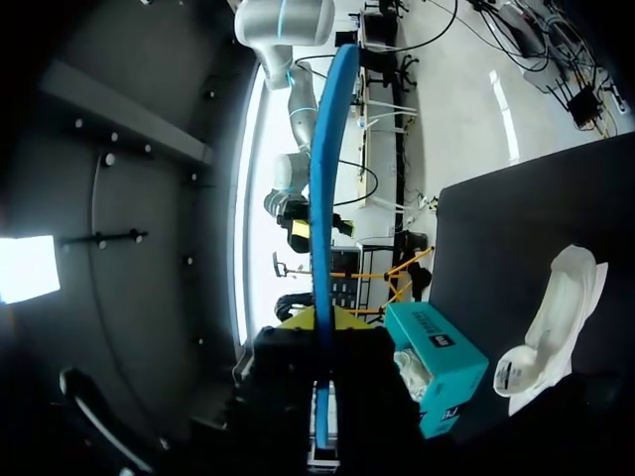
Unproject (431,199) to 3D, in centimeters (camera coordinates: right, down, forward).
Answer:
(128.1, -40.0, 219.0)

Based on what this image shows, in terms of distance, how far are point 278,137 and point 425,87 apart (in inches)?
93.81

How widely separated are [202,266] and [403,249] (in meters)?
3.018

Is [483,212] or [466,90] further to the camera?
[466,90]

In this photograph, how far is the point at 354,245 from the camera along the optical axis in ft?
10.474

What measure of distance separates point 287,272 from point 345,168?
1.766 meters

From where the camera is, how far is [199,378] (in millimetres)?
2593

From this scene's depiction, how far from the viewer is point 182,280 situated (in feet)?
8.504

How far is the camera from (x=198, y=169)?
9.161 ft

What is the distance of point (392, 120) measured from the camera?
2.954 metres

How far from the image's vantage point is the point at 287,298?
8.524ft

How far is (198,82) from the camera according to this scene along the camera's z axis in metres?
2.228

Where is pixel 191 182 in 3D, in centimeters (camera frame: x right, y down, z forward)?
(-202.5, -79.7, 274.8)

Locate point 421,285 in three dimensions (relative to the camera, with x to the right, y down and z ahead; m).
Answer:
(1.170, 0.601, 2.211)

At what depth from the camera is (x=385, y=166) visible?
3.156 meters

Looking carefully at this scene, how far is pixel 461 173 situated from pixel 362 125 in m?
1.634

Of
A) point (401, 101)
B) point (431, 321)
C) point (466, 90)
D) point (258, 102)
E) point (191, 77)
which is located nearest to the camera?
point (431, 321)

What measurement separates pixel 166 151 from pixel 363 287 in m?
3.424

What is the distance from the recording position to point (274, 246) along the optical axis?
329.6 cm

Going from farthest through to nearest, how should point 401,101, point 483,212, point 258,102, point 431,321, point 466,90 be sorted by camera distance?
point 258,102 > point 401,101 > point 466,90 > point 431,321 > point 483,212

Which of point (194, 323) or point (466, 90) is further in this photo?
point (194, 323)

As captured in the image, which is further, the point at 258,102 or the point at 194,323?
the point at 258,102

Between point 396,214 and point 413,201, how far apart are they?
50.0 cm
